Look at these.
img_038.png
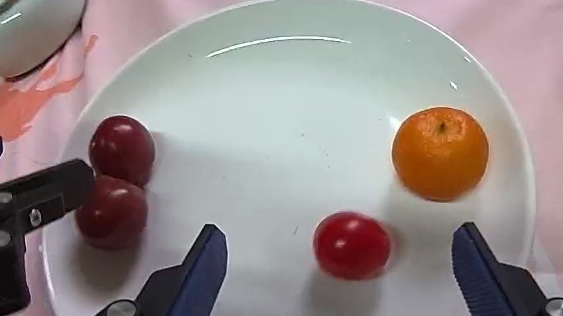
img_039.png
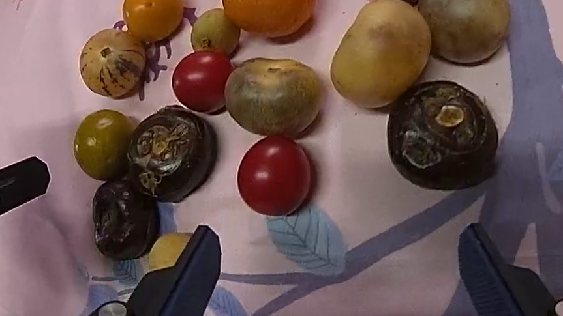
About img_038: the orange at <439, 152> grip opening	45 mm
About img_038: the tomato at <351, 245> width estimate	33 mm
